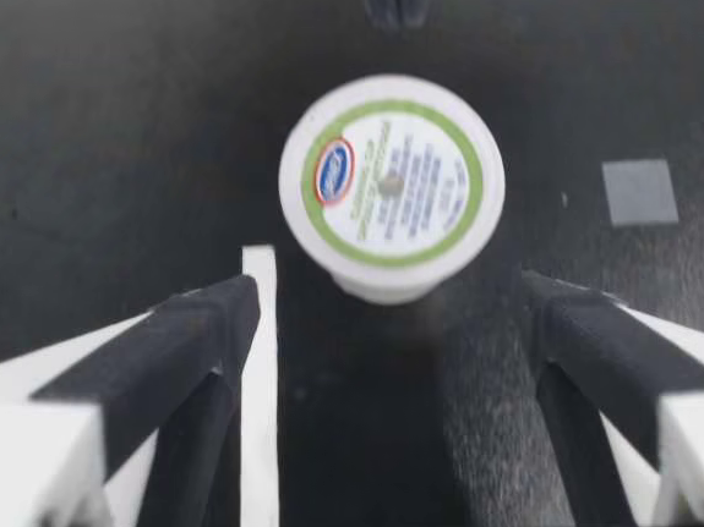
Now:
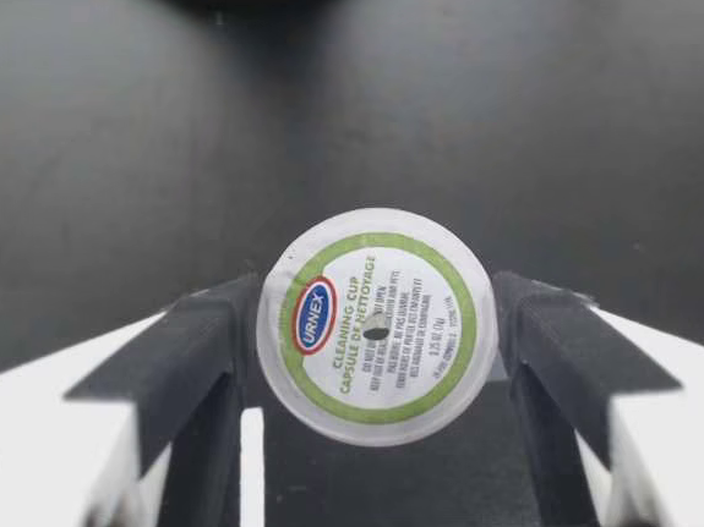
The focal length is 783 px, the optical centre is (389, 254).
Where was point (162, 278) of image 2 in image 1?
[117, 34]
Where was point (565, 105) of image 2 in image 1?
out of view
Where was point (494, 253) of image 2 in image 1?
[644, 20]
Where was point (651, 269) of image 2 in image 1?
out of view
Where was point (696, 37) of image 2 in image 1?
out of view
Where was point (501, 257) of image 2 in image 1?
[655, 26]
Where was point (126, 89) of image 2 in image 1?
out of view
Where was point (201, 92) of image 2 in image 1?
out of view
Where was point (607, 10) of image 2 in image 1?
out of view
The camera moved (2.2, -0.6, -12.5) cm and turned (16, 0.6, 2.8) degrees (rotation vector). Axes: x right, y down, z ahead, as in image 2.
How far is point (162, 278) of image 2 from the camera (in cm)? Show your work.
Match in image 1: (117, 34)
Lens distortion: small
Corrected for the turn = (117, 34) rotated by (-16, -0.6, -2.8) degrees = (113, 271)
Parallax in x = 113 − 162 = -49 px
Pixels from centre = 113 − 389 = -276 px
Depth = (focal length × move right − pixels from centre × move ahead) / parallax = (783 × 2.2 − (-276) × (-12.5)) / (-49) = (1722.6 − 3450) / (-49) = -1727.4 / (-49) = 35.3 cm
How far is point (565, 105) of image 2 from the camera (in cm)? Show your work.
Match in image 1: out of view, so can't triangulate
Depth ≈ 41.8 cm
